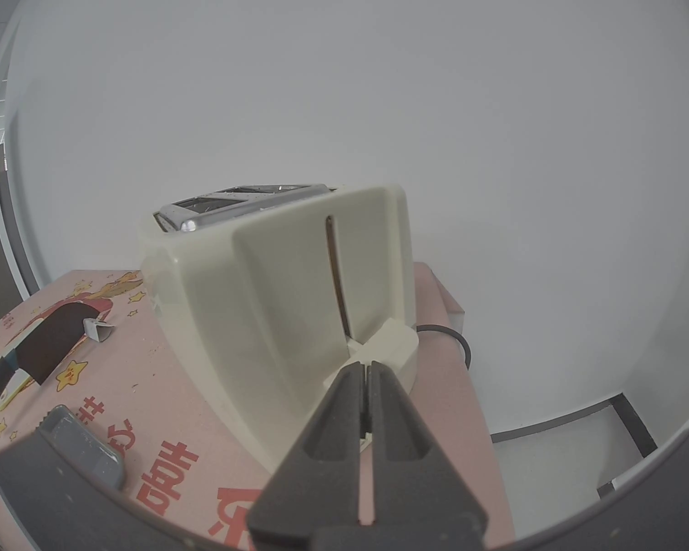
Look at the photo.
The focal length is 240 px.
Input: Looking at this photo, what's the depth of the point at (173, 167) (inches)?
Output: 13.8 inches
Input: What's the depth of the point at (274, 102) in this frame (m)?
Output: 0.282 meters
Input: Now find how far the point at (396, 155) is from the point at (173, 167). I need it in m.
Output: 0.390 meters
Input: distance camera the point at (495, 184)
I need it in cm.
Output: 28.3 centimeters
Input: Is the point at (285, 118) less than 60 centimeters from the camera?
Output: Yes
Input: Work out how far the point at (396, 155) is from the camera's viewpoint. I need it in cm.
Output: 29.2 centimeters
